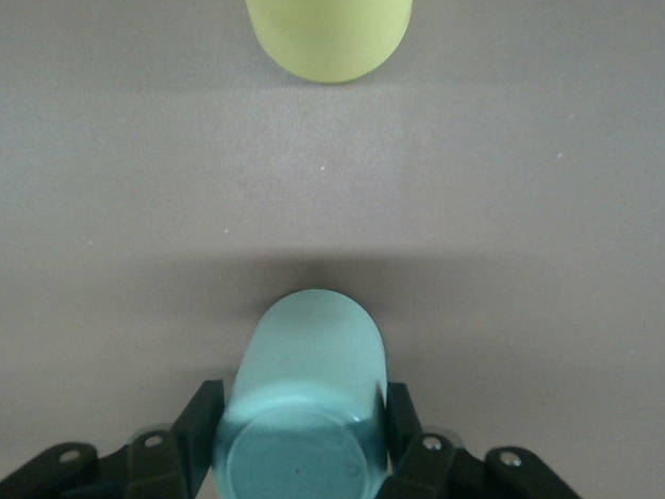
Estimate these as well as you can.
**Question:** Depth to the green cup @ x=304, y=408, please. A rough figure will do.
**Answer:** 13 cm

